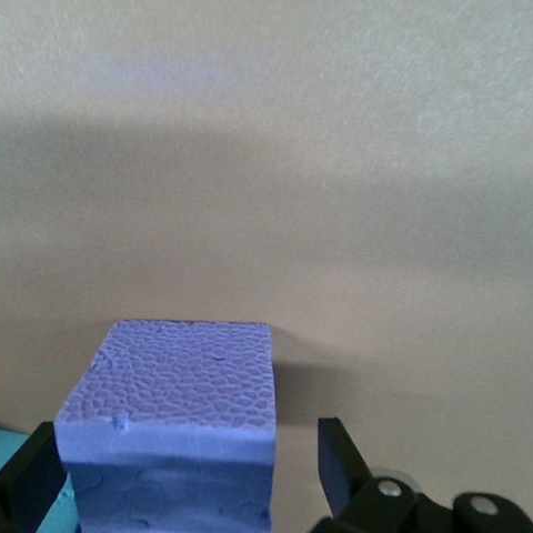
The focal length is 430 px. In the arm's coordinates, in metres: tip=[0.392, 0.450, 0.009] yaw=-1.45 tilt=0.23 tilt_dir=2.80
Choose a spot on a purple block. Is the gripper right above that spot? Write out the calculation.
Purple block: pixel (166, 426)
Going straight down, the gripper lands at: (197, 404)
Offset right in the image: about 0.001 m
Offset up in the image: about 0.037 m (measured in the arm's xy plane; from this camera angle, the point appears below the landing spot)
Image right, in the arm's axes = (cos(yaw), sin(yaw)) = (cos(-1.45), sin(-1.45)) = (0.121, -0.993)
Image up, in the arm's axes = (-sin(yaw), cos(yaw)) = (0.993, 0.121)
Move = offset right * image right + offset up * image up = 0.001 * (0.121, -0.993) + 0.037 * (0.993, 0.121) = (0.037, 0.003) m
Goal = tip + move = (0.392, 0.450) + (0.037, 0.003) = (0.429, 0.453) m
Length of the move = sqrt(0.037^2 + 0.003^2) = 0.037 m
Lined up (within 0.02 m)? 0.037 >= 0.02, so no
